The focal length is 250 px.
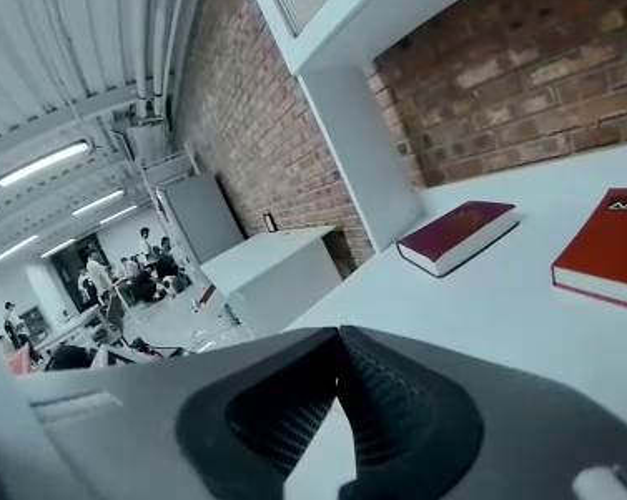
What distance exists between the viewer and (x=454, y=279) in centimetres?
39.0

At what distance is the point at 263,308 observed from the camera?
1045 mm

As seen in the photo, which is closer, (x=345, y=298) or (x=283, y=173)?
(x=345, y=298)

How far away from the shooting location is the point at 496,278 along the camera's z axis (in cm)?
33.5

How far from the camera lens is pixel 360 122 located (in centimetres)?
59.1

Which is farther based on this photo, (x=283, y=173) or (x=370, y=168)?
(x=283, y=173)

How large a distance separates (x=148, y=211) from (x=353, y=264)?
468.3 centimetres

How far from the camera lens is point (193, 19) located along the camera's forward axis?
127.0 centimetres

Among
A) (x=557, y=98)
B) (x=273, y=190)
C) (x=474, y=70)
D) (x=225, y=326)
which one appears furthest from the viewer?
(x=225, y=326)

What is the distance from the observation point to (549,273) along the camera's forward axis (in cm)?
27.1

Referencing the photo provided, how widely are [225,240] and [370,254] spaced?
63.42 inches

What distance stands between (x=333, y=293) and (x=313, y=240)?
0.610m

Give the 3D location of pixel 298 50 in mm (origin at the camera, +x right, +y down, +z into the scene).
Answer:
(-43, -428, 443)

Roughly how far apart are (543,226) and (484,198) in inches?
7.81

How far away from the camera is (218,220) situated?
2301mm

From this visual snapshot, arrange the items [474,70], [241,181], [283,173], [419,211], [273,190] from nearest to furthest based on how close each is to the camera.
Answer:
[474,70] < [419,211] < [283,173] < [273,190] < [241,181]

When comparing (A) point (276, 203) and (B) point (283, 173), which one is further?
(A) point (276, 203)

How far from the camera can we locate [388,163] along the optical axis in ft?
2.111

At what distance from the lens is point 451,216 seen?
1.649ft

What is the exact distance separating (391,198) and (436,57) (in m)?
0.400

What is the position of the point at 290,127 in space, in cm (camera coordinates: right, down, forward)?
(-11.9, -57.4, 109.6)

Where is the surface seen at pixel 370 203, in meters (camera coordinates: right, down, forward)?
(0.141, -0.115, 0.609)

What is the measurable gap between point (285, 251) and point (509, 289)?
97.2cm
